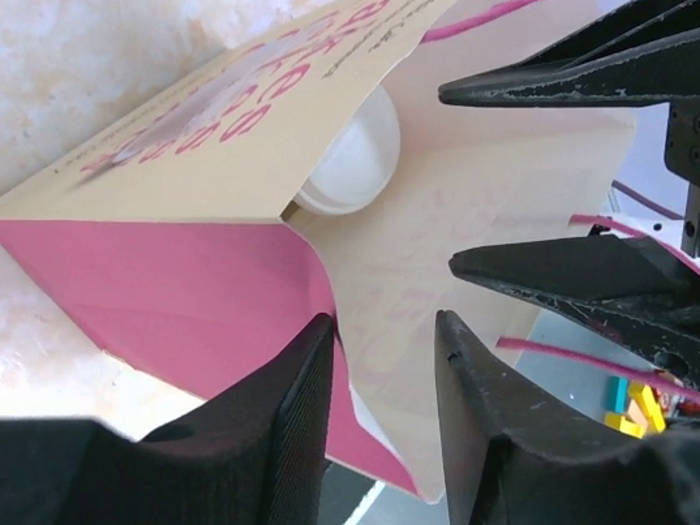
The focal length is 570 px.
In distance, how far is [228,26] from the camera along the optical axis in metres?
0.426

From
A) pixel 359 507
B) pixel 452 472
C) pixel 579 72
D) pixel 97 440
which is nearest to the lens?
pixel 97 440

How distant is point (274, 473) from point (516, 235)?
0.219 meters

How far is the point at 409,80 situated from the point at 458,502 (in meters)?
0.283

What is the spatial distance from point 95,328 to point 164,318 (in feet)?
0.389

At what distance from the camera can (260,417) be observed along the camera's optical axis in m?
0.082

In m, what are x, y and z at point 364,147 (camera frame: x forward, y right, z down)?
(0.332, 0.009, -0.068)

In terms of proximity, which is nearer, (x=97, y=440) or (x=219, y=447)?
(x=97, y=440)

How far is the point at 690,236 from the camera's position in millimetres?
194

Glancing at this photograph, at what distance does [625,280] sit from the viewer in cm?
17.3

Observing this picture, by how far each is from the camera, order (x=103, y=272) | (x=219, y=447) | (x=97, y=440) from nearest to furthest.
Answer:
1. (x=97, y=440)
2. (x=219, y=447)
3. (x=103, y=272)

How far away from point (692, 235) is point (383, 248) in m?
0.160

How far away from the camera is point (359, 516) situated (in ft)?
1.651

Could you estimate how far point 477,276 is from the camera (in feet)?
0.622

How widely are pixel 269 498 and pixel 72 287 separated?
0.828 feet

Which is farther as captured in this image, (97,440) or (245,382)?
(245,382)

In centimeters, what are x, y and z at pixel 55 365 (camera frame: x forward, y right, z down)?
(35.5, -18.0, 6.3)

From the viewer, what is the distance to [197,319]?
0.207 meters

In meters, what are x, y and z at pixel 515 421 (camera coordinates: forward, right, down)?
(0.077, 0.023, 0.022)

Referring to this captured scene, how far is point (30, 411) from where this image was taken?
0.347 metres

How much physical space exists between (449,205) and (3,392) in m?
0.279

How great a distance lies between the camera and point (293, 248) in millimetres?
138

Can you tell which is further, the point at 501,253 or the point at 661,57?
the point at 501,253
